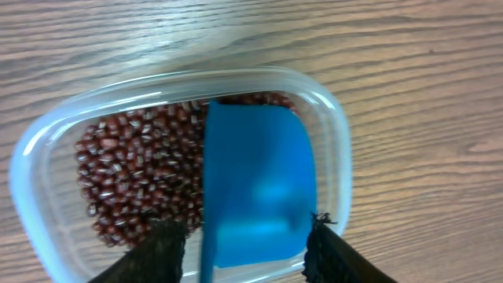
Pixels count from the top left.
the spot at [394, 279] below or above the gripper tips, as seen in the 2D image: Below.
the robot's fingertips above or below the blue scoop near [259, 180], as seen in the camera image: Below.
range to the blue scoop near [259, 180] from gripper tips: 3.1cm.
